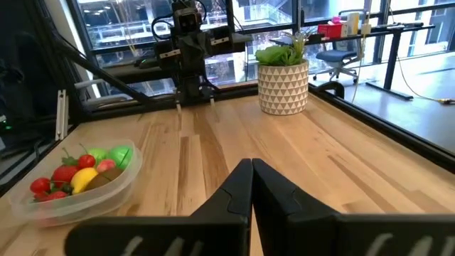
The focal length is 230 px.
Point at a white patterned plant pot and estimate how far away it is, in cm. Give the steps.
Location: (283, 80)
Edge pixels: (258, 87), (307, 87)
Size in the image = 307 − 258 = 49 px
True size ≈ 12.5 cm
Depth = focal length × true size / size in the image = 230 × 12.5 / 49 = 58.7 cm
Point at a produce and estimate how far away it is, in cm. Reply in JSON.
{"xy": [87, 173], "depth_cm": 35.5}
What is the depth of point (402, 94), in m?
2.977
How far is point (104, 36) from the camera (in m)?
3.438
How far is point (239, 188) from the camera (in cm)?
7.4
